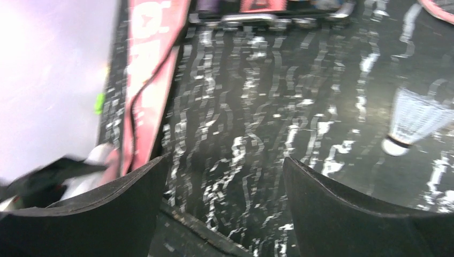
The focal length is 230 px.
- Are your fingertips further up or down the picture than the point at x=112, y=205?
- up
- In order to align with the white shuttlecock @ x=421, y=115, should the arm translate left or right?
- right
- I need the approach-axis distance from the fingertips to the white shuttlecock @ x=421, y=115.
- 12.3 centimeters
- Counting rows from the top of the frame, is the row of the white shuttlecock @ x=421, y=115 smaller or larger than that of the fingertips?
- smaller
